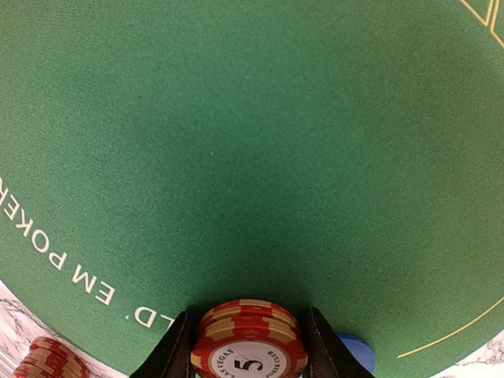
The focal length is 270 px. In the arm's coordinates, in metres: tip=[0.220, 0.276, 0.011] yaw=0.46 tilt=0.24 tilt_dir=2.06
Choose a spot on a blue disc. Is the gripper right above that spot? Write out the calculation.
Blue disc: pixel (361, 350)
Where the gripper would land: (248, 324)
Error right in the picture: about 0.047 m
Error up in the picture: about -0.015 m
Picture right, in the arm's axes = (cos(yaw), sin(yaw)) = (cos(0.46), sin(0.46)) = (0.896, 0.444)
Picture up, in the arm's axes = (-sin(yaw), cos(yaw)) = (-0.444, 0.896)
Move = error right * picture right + error up * picture up = 0.047 * (0.896, 0.444) + (-0.015) * (-0.444, 0.896) = (0.049, 0.007) m
Goal = tip + move = (0.220, 0.276) + (0.049, 0.007) = (0.269, 0.283) m
Distance to move = sqrt(0.049^2 + 0.007^2) = 0.049 m
Lined up (within 0.02 m)? 0.049 >= 0.02, so no
